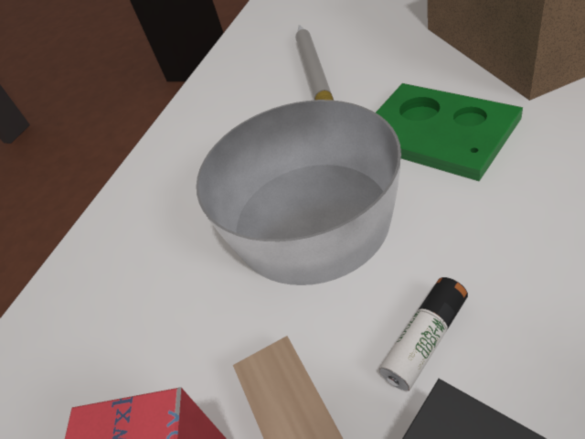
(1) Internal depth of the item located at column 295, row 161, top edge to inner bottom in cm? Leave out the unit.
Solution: 4.0
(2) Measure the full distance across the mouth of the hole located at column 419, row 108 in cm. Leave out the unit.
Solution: 2.4
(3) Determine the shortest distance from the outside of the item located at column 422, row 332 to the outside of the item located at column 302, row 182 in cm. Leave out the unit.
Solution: 3.4
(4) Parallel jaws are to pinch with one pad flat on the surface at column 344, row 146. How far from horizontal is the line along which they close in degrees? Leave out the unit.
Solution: 11
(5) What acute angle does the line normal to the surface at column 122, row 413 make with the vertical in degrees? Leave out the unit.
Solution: 0
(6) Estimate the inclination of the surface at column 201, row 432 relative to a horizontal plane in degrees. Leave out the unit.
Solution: 90
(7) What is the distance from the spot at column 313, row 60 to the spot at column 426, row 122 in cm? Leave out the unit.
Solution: 11.1
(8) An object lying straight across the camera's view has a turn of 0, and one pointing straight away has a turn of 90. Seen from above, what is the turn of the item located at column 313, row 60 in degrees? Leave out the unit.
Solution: 82
